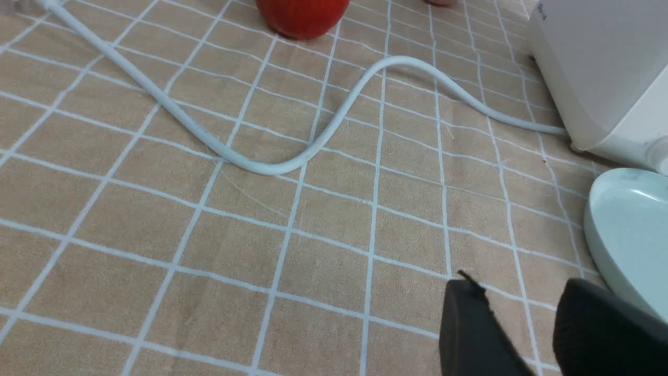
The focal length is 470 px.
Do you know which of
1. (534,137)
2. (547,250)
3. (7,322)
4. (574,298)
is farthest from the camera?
(534,137)

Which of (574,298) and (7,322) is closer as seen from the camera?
(574,298)

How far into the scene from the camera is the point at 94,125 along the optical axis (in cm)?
25.5

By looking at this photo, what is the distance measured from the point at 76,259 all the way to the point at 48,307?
0.078 feet

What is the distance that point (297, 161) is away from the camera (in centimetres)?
28.7

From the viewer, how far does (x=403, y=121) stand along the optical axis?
0.363 m

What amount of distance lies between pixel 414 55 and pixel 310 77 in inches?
5.04

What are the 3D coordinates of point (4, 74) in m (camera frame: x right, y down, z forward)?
(-0.179, -0.064, 0.253)

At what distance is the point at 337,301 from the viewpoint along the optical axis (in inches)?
9.27

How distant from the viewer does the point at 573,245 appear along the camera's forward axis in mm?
325

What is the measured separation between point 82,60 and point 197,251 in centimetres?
14.9

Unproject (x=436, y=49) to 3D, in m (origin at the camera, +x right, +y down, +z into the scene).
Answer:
(0.096, -0.142, 0.463)

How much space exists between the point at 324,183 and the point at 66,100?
150 millimetres

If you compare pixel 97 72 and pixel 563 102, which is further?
pixel 563 102

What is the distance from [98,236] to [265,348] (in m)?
0.090

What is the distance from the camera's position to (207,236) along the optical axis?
0.765 feet

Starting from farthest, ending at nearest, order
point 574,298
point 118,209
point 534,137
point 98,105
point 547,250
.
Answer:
point 534,137 > point 547,250 > point 98,105 > point 118,209 > point 574,298

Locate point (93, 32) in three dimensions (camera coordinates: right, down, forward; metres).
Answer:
(-0.157, -0.103, 0.304)

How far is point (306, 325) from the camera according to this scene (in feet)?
0.726

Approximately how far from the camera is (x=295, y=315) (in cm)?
22.2

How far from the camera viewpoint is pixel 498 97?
17.22 inches

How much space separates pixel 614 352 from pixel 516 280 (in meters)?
0.203

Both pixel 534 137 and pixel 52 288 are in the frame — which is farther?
pixel 534 137
